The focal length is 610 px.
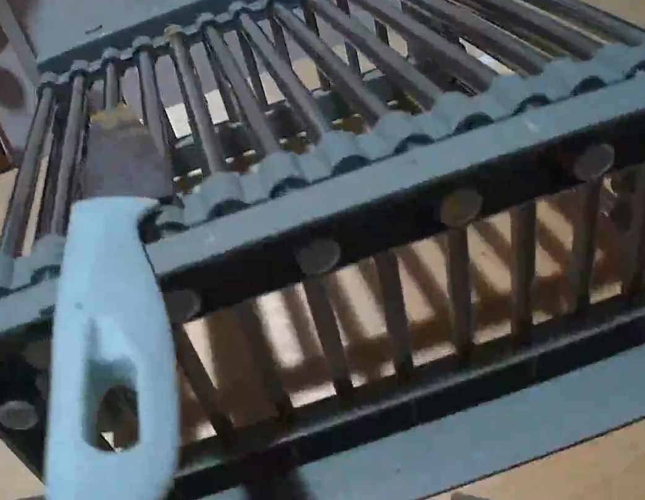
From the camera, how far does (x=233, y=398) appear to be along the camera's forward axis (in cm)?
21.5

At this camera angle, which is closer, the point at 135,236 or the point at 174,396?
the point at 174,396

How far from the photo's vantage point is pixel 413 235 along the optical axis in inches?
5.65

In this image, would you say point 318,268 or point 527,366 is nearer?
point 318,268

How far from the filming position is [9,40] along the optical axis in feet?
4.50

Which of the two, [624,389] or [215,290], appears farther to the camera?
[624,389]

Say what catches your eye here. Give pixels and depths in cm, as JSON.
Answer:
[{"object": "knife", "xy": [109, 361], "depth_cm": 9.1}, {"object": "grey rack", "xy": [382, 176], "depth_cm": 13.8}]

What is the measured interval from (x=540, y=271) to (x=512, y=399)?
6.1 centimetres

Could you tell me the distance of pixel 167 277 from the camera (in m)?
0.13

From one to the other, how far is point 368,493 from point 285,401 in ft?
0.12

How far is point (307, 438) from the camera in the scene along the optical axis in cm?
18.4

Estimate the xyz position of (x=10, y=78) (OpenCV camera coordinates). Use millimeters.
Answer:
(-744, -429, 1401)

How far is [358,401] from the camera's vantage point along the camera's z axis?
0.18m

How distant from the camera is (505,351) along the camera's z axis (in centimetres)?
18.1

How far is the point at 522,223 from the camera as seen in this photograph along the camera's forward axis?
162 mm

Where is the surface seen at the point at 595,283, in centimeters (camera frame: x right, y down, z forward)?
(10.0, 1.1, 22.3)

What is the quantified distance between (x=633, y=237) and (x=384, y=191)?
90 mm

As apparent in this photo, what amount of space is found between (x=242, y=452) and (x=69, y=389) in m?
0.10
